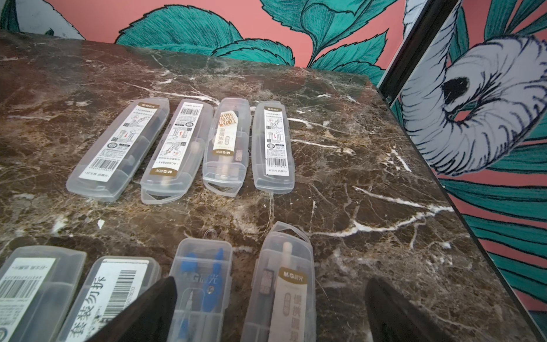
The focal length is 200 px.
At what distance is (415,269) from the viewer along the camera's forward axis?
179 mm

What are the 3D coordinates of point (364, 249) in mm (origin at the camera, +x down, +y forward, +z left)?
(68, 184, -85)

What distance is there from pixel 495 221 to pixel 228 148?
0.349m

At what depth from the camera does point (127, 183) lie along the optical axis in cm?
18.1

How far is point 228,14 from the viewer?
1.119 feet

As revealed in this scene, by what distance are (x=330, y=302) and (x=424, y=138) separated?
35.4cm

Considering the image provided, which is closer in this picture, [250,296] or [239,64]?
[250,296]

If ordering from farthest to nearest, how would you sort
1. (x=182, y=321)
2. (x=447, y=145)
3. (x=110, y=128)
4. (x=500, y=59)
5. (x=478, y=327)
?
1. (x=447, y=145)
2. (x=500, y=59)
3. (x=110, y=128)
4. (x=478, y=327)
5. (x=182, y=321)

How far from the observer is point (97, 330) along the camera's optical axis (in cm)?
11.0

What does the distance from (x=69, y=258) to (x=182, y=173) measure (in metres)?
0.094

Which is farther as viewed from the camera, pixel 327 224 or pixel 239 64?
pixel 239 64

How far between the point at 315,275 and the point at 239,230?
0.243 ft

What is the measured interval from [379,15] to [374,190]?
12.48 inches

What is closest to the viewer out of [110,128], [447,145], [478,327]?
[478,327]

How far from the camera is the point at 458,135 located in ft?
1.024

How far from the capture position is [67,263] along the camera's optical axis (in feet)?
0.422

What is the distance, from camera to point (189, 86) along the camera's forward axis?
0.306 meters

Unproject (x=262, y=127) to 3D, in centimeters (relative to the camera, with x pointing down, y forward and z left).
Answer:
(-4.9, 24.1, 1.4)

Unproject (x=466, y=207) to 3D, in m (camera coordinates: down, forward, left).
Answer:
(0.050, 0.293, -0.284)

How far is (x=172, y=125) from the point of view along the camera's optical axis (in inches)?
8.66

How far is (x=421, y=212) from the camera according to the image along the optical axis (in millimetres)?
221

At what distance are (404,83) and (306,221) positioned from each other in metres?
0.386

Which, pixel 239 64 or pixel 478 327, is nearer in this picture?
pixel 478 327
